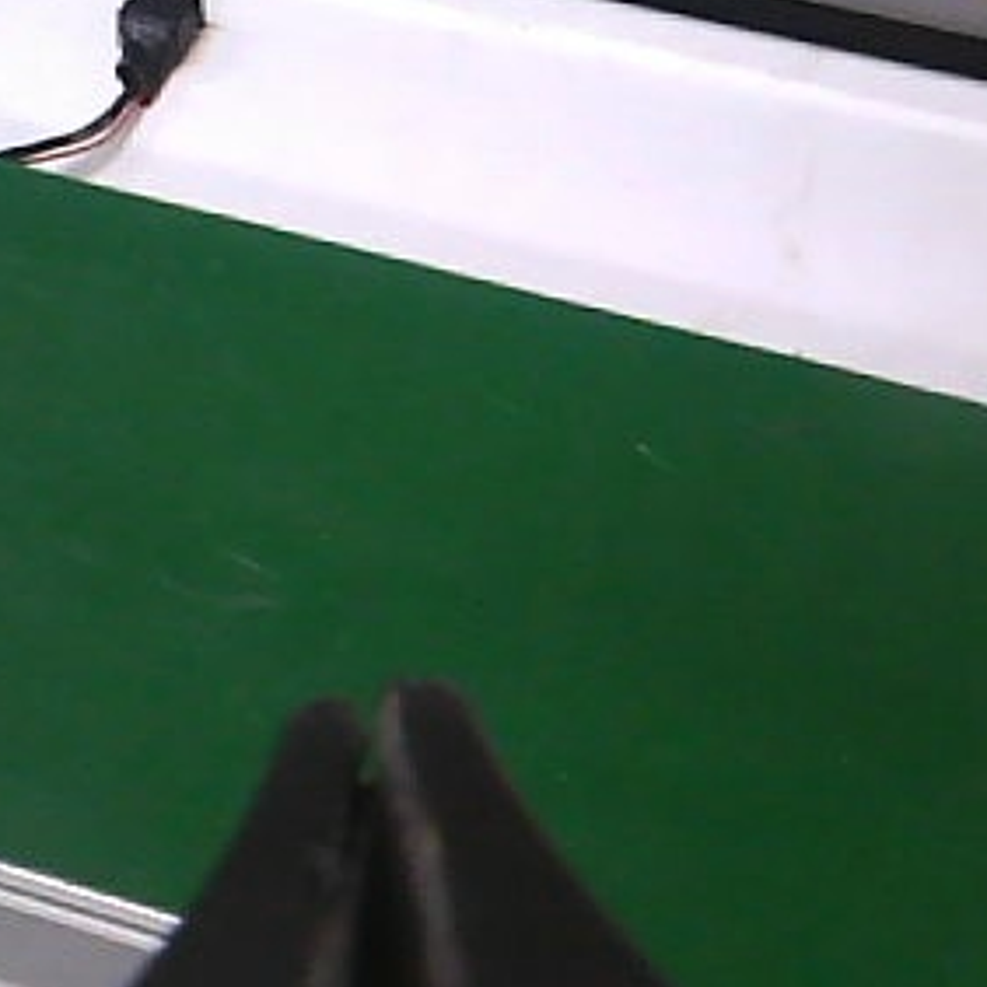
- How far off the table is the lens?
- 35.6 cm.
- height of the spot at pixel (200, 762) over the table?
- 7.0 cm.
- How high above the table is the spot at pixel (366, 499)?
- 7.0 cm.
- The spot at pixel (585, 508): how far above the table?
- 7.0 cm.
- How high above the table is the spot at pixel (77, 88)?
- 0.0 cm.
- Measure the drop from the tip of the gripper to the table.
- 24.3 cm.
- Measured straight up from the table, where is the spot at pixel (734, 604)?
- 6.9 cm.
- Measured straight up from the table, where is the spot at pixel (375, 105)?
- 0.0 cm.
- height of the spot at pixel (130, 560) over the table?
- 7.0 cm.
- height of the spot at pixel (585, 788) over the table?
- 6.9 cm.
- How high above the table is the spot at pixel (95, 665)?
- 7.0 cm.
